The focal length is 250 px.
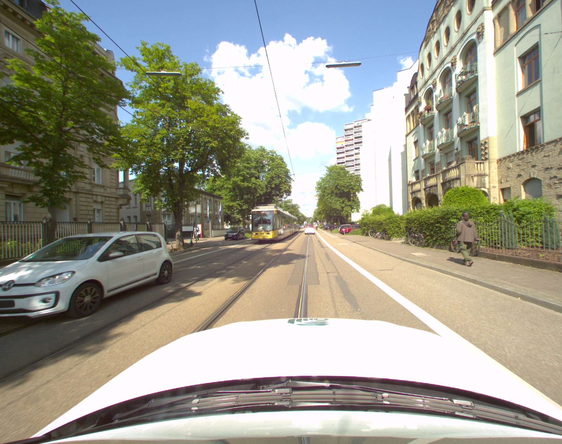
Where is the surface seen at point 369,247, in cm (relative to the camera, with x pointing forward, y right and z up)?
(1546, 566, -160)

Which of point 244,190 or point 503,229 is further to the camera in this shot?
point 244,190

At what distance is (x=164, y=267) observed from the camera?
7191 mm

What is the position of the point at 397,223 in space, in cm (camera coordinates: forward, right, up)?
(1898, 927, -8)

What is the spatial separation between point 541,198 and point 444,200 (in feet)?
12.7

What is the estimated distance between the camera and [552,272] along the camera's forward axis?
5.72m

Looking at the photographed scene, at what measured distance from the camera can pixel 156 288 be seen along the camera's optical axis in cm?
686

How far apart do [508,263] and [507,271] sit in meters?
1.33

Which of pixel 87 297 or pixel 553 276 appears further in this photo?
pixel 553 276

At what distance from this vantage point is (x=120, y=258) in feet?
18.3

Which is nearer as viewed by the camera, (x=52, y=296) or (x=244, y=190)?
(x=52, y=296)

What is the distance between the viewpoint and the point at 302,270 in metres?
8.51

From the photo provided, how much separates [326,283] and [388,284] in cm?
156

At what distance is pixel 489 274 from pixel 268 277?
19.8 feet

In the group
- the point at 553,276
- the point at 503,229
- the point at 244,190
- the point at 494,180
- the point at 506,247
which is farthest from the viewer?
the point at 244,190

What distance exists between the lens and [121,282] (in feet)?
18.5

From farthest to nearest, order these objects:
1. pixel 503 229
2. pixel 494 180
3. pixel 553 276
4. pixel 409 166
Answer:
pixel 409 166 > pixel 494 180 > pixel 503 229 > pixel 553 276

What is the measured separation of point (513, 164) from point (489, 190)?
199cm

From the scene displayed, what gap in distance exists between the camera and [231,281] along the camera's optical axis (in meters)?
7.23

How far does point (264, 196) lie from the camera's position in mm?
47090

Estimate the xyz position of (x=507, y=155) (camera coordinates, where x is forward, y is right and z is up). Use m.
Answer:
(14.31, 14.10, 4.08)

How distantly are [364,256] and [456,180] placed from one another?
1086cm

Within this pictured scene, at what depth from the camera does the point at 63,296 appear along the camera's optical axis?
14.7ft
